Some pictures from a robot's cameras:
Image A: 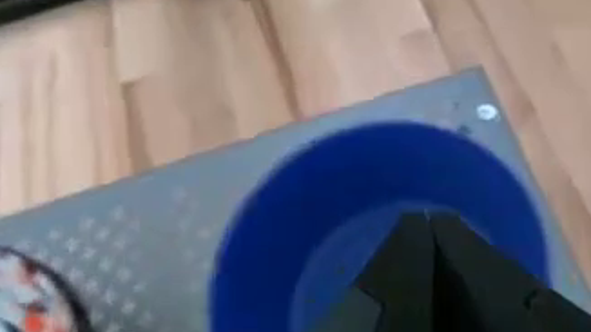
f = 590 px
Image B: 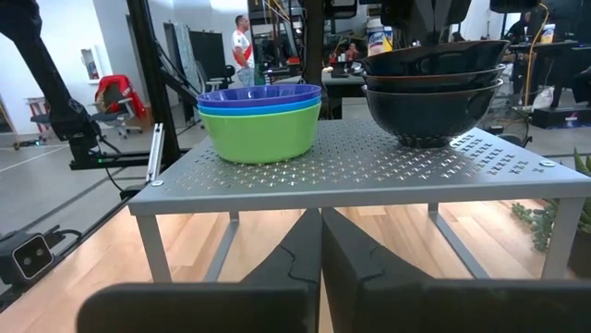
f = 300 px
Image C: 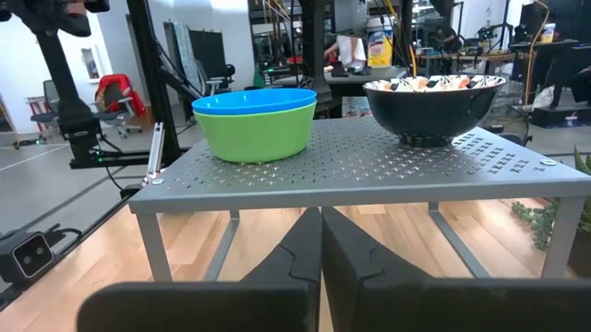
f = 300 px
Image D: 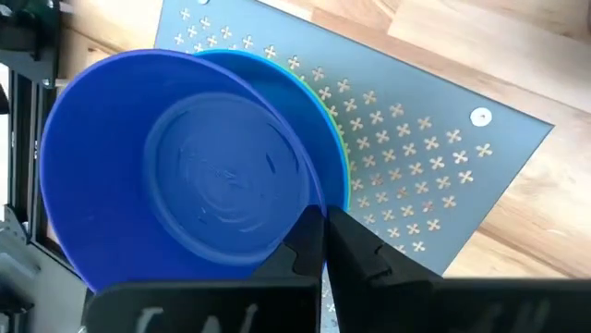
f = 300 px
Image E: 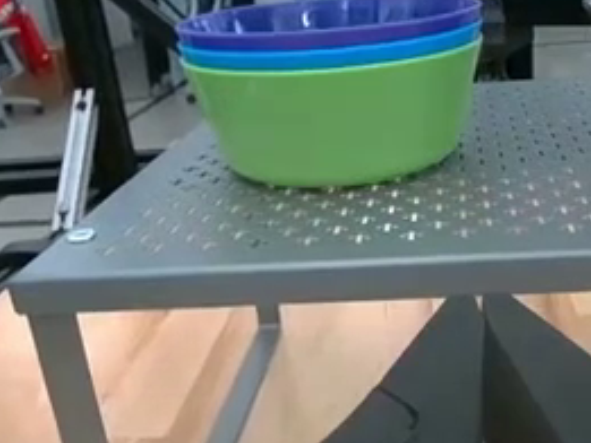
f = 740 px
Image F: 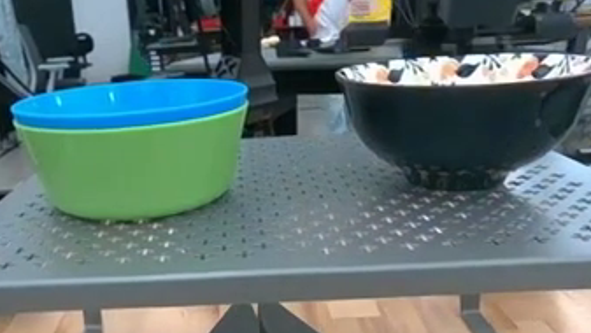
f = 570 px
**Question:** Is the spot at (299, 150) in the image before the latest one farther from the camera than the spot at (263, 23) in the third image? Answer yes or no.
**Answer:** No.

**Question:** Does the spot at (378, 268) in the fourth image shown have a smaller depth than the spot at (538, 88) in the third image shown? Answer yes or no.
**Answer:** Yes.

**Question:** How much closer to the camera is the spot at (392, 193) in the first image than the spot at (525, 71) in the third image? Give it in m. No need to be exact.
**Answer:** 3.43 meters.

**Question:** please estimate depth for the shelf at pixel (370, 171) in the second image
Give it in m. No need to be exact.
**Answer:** 0.23 meters.

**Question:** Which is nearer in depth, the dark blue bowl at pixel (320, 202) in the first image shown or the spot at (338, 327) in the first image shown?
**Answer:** The spot at (338, 327) in the first image shown.

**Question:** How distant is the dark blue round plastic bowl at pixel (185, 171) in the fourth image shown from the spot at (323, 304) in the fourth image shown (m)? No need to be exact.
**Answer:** 0.13 meters.

